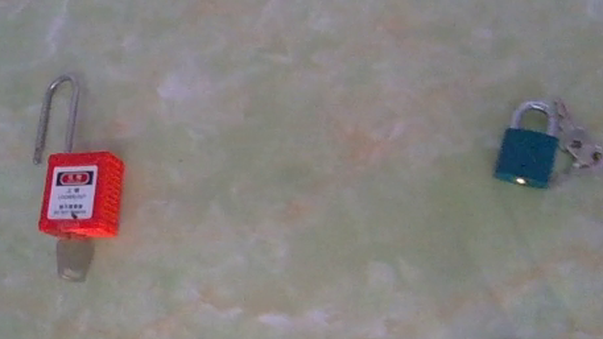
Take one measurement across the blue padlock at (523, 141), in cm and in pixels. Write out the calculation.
Real span ≈ 2.4 cm
Edges: (504, 136), (556, 150)
Span in pixels = sqrt((556 - 504)^2 + (150 - 136)^2) = 54 px
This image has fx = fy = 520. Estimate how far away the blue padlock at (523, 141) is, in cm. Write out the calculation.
Distance from the camera = focal length * real span / span in pixels = 520 * 2.4 / 54 = 23.1 cm
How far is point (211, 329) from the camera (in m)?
0.269
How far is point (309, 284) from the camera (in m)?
0.263
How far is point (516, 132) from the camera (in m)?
0.250
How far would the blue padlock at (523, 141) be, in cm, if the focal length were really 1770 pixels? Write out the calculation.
Distance from the camera = focal length * real span / span in pixels = 1770 * 2.4 / 54 = 78.7 cm
